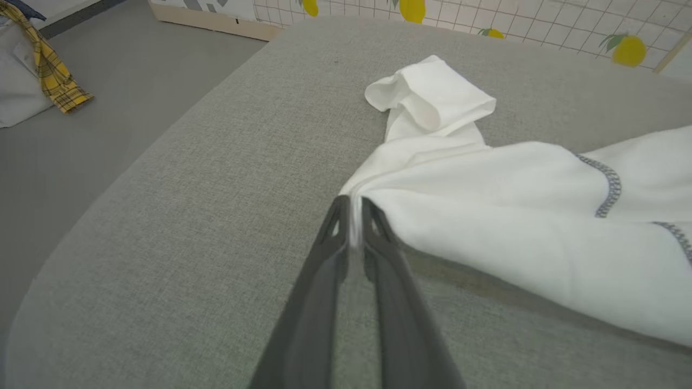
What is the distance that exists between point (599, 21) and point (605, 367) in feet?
2.88

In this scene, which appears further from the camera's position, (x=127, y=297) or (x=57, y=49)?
(x=57, y=49)

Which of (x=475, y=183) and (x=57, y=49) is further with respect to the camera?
(x=57, y=49)

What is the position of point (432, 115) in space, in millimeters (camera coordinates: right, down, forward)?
(64, -50, 191)

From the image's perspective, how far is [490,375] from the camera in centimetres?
12.7

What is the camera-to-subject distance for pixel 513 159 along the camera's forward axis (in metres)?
0.15

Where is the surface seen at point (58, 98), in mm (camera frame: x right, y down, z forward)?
(-887, -267, 776)

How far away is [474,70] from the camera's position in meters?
0.27

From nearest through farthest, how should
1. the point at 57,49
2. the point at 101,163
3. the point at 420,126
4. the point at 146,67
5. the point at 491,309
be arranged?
1. the point at 491,309
2. the point at 420,126
3. the point at 101,163
4. the point at 146,67
5. the point at 57,49

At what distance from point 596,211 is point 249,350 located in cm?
21.1

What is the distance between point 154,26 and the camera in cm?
116.4

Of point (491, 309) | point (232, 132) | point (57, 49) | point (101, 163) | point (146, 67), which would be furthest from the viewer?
point (57, 49)

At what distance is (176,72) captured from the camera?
94.2 cm

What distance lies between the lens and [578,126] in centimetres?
21.8

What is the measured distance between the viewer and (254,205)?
188mm

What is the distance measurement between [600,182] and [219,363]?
23.6 cm

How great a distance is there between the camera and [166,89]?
88.6 cm

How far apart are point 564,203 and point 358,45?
27.0 cm

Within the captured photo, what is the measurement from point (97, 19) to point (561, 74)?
1875mm

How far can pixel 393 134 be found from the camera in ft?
0.67

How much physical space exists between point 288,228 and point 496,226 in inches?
4.79

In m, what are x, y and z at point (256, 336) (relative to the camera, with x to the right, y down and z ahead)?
(-0.047, 0.083, 0.141)

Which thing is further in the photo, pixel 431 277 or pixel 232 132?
pixel 232 132
